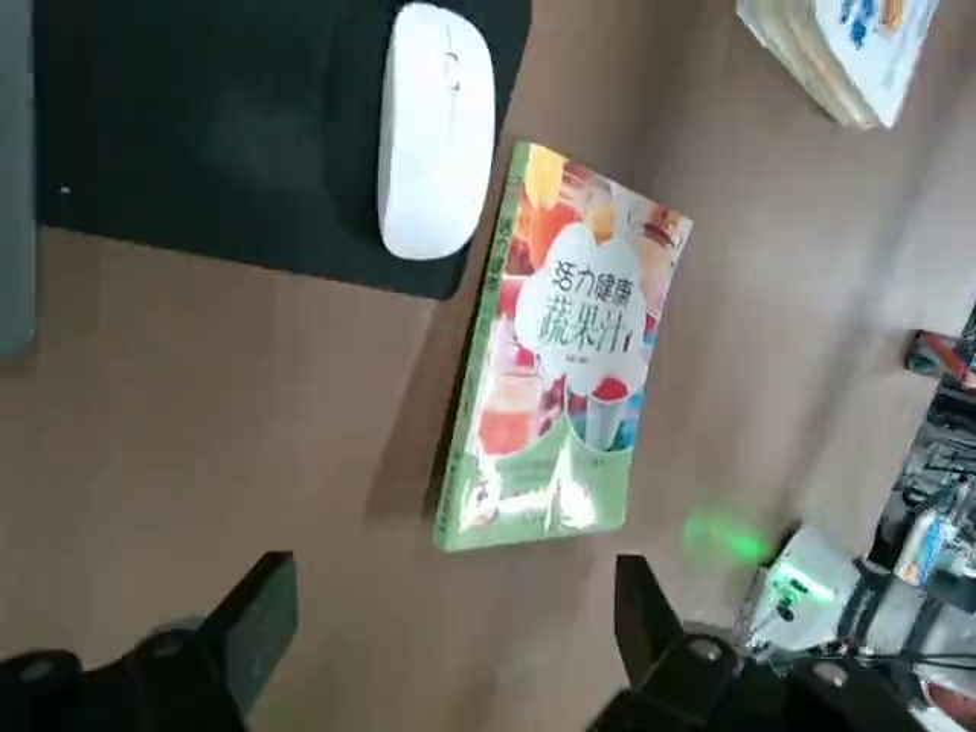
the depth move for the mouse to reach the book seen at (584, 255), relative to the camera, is farther
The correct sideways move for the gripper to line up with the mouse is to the left.
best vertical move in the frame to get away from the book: down
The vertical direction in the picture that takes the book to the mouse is up.
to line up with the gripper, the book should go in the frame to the left.
